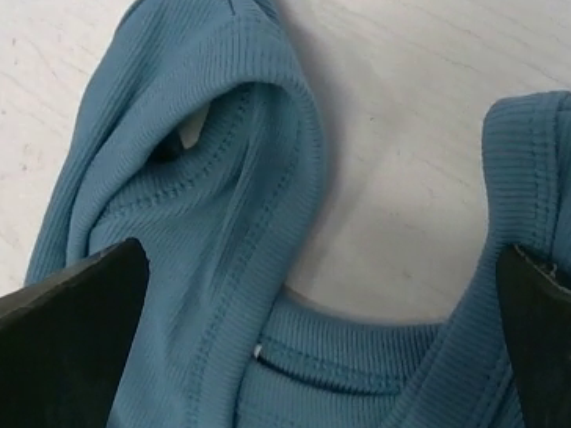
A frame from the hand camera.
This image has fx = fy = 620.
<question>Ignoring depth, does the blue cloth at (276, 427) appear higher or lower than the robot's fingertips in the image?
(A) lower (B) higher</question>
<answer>A</answer>
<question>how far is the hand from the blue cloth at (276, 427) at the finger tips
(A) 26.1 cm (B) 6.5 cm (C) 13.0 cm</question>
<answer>B</answer>
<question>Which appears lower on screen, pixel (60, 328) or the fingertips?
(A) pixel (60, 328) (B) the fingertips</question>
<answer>A</answer>
